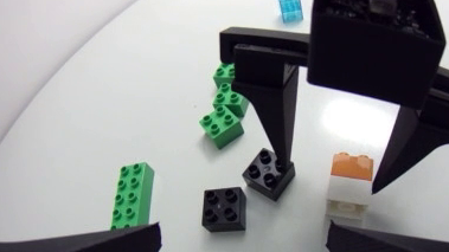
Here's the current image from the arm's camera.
Shifting my gaze from the black brick @ (x=225, y=208) to the long green brick @ (x=132, y=193) in this shot, do my eyes move right or left? Left.
If the aim is to nudge the long green brick @ (x=132, y=193) so it ends up nearer the black brick @ (x=225, y=208), should the gripper contact the long green brick @ (x=132, y=193) on its left or right side from the camera's perspective? Left.
